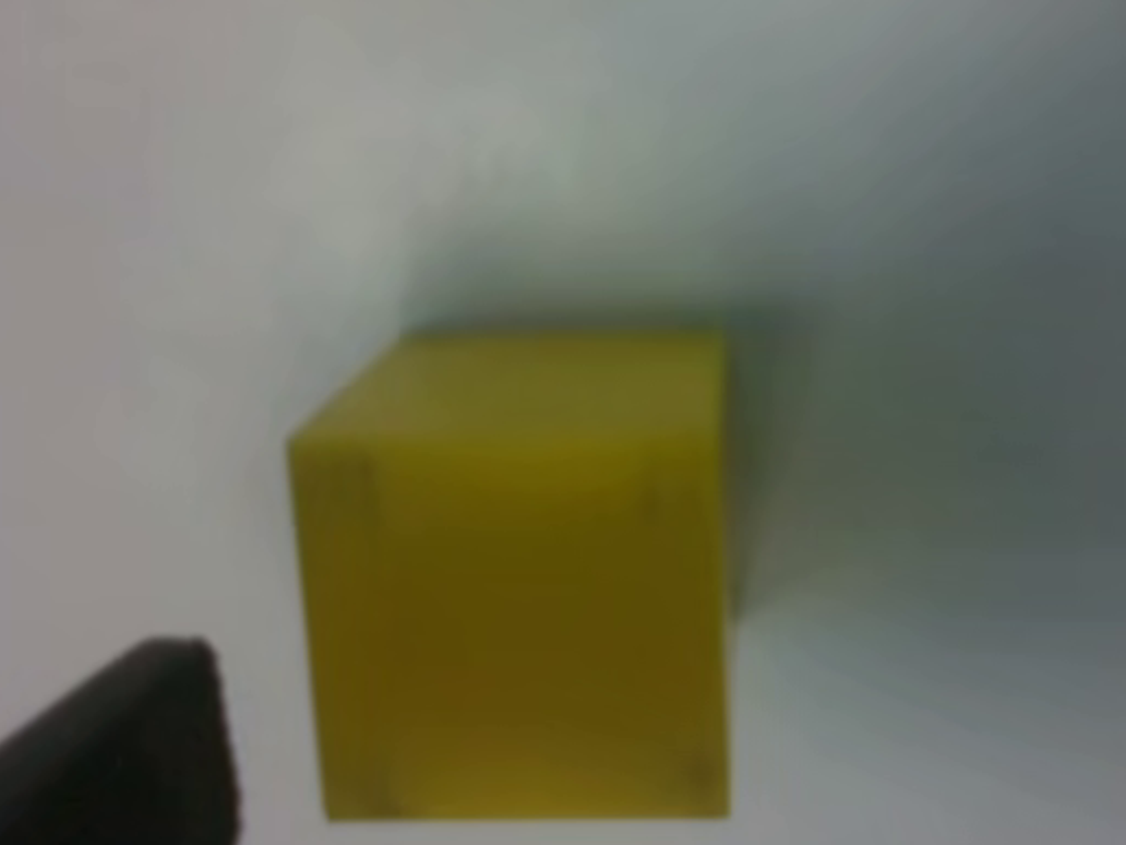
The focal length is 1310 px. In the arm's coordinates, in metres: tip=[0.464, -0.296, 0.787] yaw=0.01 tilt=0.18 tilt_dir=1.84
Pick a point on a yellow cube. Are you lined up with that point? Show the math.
Yellow cube: at (516, 579)
Going straight down, the gripper lands at: (725, 680)
Offset right in the picture ≈ -0.019 m
Offset up in the picture ≈ 0.010 m
Picture right, in the arm's axes = (cos(yaw), sin(yaw)) = (cos(0.01), sin(0.01)) = (1.000, 0.010)
Picture up, in the arm's axes = (-sin(yaw), cos(yaw)) = (-0.010, 1.000)
Move = offset right × picture right + offset up × picture up = -0.019 × (1.000, 0.010) + 0.010 × (-0.010, 1.000) = (-0.019, 0.010) m
Goal = tip + move = (0.464, -0.296) + (-0.019, 0.010) = (0.445, -0.286) m
Length of the move = √((-0.019)² + 0.010²) = 0.021 m
Lined up (within 0.02 m)? 0.021 ≥ 0.02, so no
